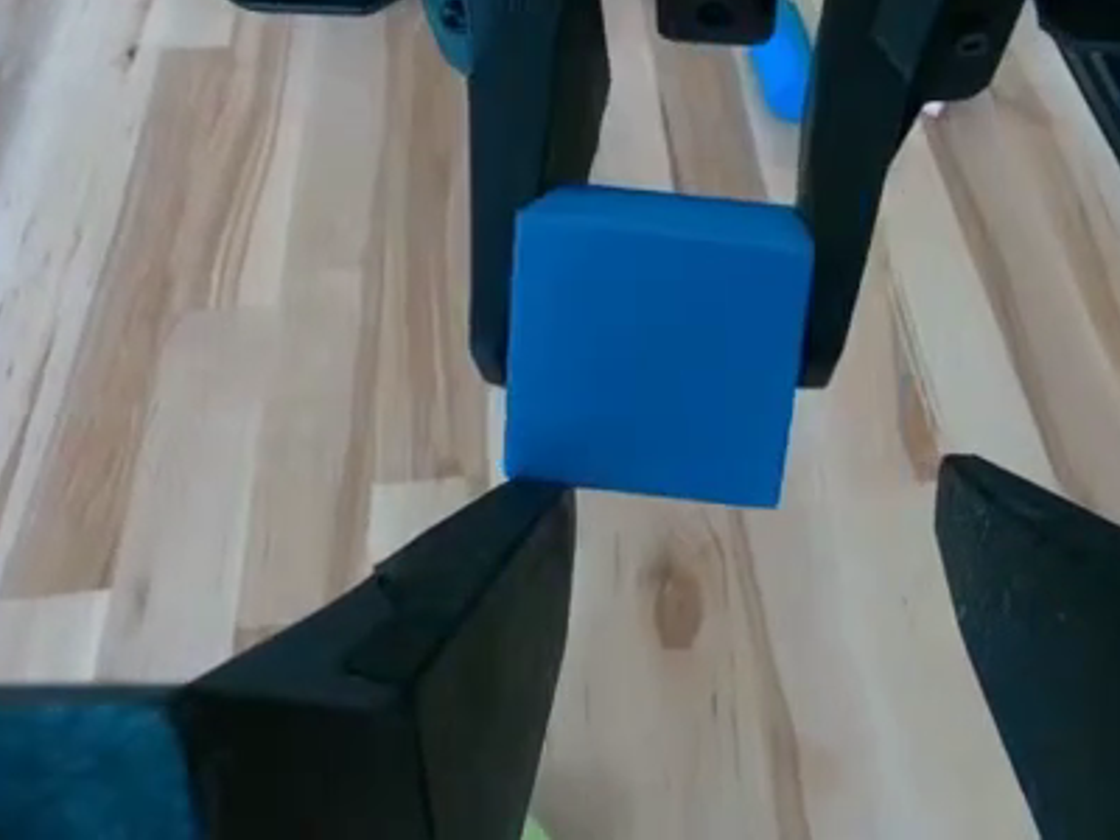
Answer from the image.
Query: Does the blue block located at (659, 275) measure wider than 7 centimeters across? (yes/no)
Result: no
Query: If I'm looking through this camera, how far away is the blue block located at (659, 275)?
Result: 0.104 meters
